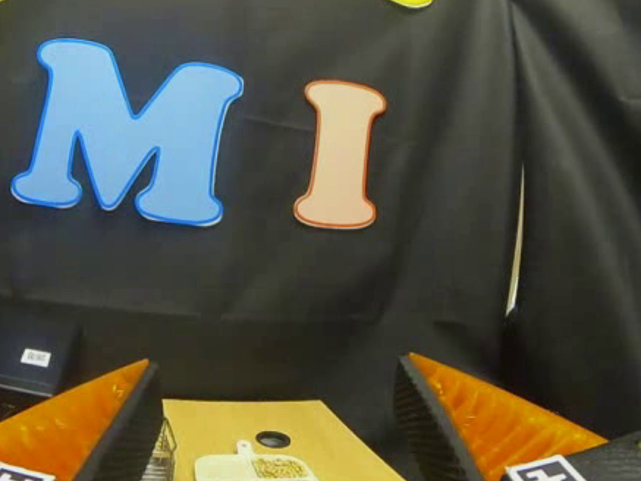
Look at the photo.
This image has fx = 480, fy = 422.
**Question:** From where the camera stands, is the spot at (0, 120) or the spot at (272, 367) closer?
**Answer:** The spot at (0, 120)

**Question:** From where the camera stands, is the spot at (43, 223) or the spot at (566, 365) closer?
**Answer:** The spot at (43, 223)

**Question:** Between the spot at (301, 386) and the spot at (412, 88), what's the distance? Measure in cm.
**Answer:** 66.1 cm

**Question:** At what distance from the camera does the spot at (301, 181) appear? Measure in cm.
**Answer:** 77.5 cm

**Question:** Tell me how far into the scene the spot at (412, 88) sits, measured from the camera. Measure in cm.
**Answer:** 84.7 cm

**Question:** So is the spot at (301, 386) further from the camera than 40 cm, would you say? Return a boolean.
**Answer:** True

**Question:** How far do you reckon the spot at (43, 223) is from the spot at (0, 120)? Measure in cm.
**Answer:** 19.1 cm

